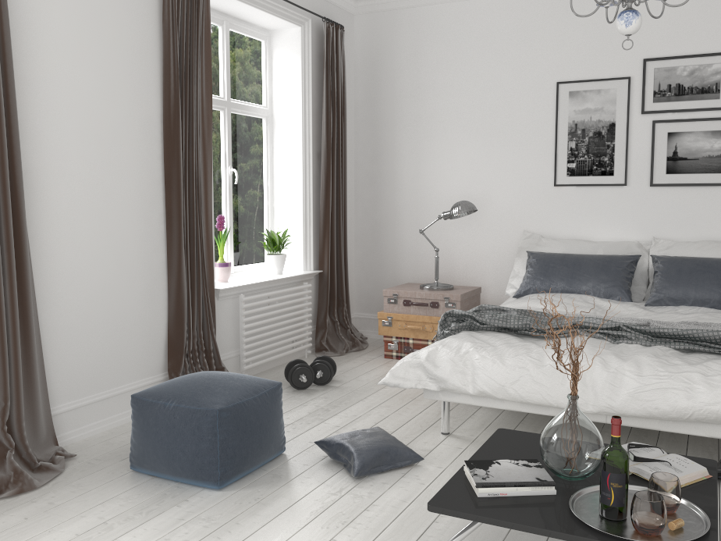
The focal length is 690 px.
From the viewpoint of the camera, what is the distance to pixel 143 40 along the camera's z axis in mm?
3943

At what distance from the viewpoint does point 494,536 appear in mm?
2586

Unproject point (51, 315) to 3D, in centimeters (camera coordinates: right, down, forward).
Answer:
(-154, 23, 348)

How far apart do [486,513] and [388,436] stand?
1286 millimetres

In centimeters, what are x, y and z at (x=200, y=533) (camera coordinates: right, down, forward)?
(-60, 99, 263)

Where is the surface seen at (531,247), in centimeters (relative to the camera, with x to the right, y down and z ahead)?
(133, -18, 535)

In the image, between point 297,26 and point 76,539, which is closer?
point 76,539

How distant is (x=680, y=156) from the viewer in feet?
16.5

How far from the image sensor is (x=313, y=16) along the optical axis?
18.2 ft

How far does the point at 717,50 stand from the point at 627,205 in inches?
48.8

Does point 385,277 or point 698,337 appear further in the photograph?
point 385,277

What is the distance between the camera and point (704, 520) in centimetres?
202

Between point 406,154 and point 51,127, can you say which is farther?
point 406,154

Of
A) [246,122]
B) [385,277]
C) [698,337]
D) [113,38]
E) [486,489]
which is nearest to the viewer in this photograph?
[486,489]

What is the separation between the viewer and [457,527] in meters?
2.66

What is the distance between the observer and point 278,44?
5.56 m

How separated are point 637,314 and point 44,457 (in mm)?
3486

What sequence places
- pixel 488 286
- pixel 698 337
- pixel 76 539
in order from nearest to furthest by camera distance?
pixel 76 539, pixel 698 337, pixel 488 286

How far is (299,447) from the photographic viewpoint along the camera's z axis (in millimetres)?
3530

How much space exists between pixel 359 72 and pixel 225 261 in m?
2.32

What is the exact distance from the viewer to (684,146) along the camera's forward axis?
501cm

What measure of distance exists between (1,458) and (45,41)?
1.96 metres

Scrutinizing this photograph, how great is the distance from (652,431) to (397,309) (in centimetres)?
220
